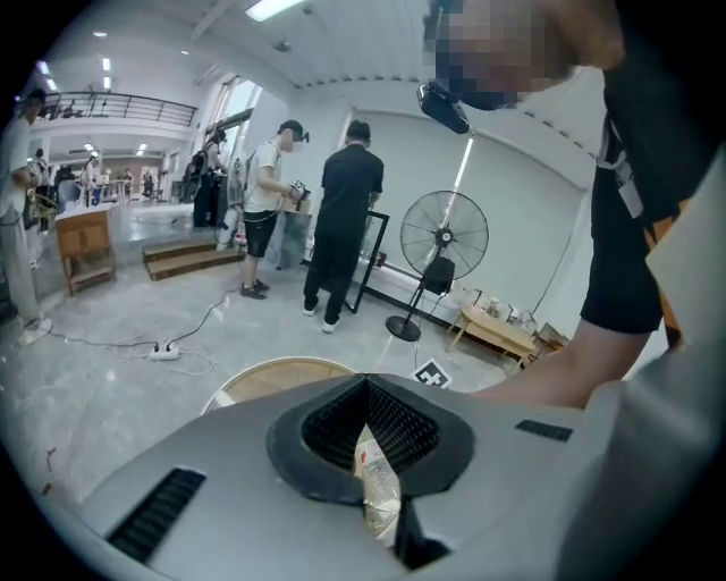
depth of the low wooden table at 500,328 1.50 m
